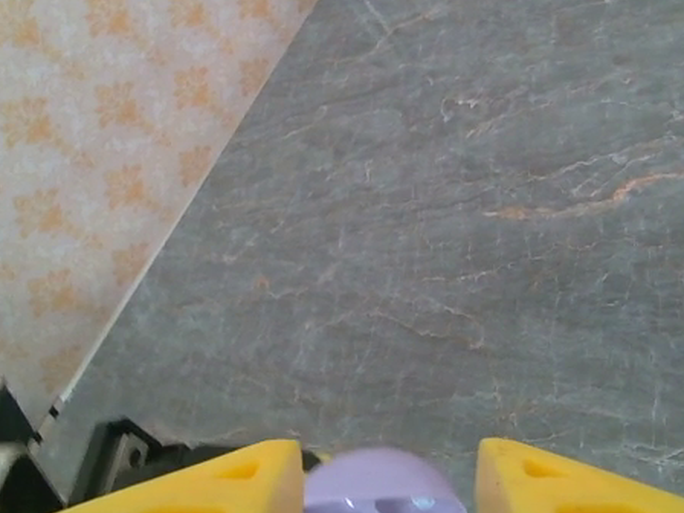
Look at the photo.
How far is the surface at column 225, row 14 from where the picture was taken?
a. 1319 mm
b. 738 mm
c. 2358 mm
b
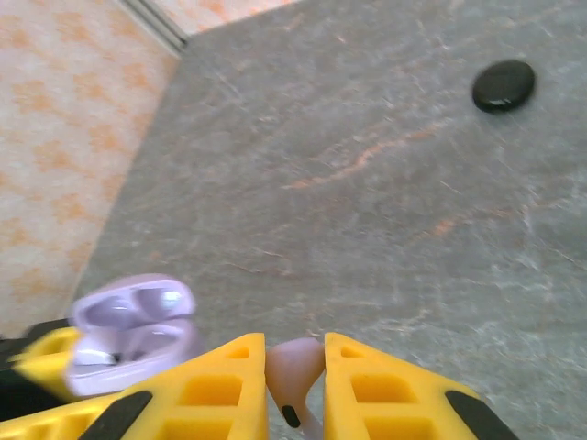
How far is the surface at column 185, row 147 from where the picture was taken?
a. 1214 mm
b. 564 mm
b
